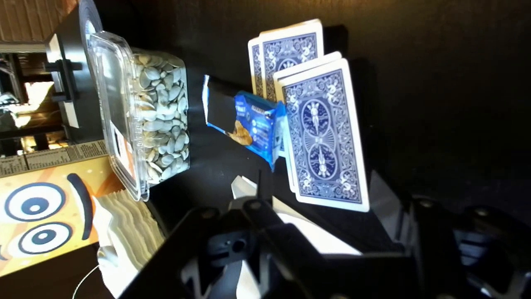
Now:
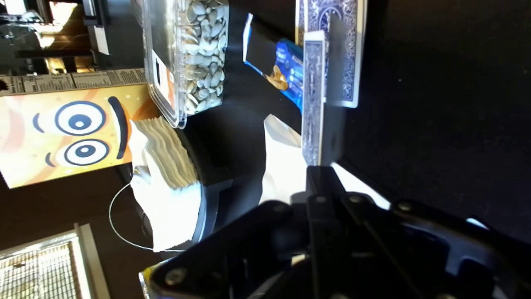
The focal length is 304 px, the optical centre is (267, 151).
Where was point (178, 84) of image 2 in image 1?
[136, 153]
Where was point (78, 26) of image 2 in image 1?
[52, 103]
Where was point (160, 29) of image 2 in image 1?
[115, 99]
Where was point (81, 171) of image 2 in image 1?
[41, 260]
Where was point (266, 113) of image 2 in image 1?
[234, 174]
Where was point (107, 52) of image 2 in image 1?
[77, 125]
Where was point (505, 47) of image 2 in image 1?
[479, 78]
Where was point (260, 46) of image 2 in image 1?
[219, 104]
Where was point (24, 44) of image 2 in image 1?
[1, 126]
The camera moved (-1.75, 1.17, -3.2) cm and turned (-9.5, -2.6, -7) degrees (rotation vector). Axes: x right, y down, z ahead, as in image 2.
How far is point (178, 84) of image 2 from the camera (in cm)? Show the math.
Match in image 1: (136, 153)
Lens distortion: small
Without the rotation = (136, 153) rotated by (9.5, 2.6, 7) degrees = (154, 87)
Shift in x = 154 - 178 = -24 px
Pixels from centre = 154 - 267 = -113 px
Depth = (focal length * move right - pixels from centre * move ahead) / shift = (304 * (-1.75) - (-113) * (-3.2)) / (-24) = (-532 - 361.6) / (-24) = -893.6 / (-24) = 37.2 cm
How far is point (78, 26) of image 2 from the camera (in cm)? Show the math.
Match in image 1: (52, 103)
Lens distortion: small
Without the rotation = (52, 103) rotated by (9.5, 2.6, 7) degrees = (73, 26)
Shift in x = 73 - 78 = -5 px, too small to triangulate
Depth: about 477.8 cm
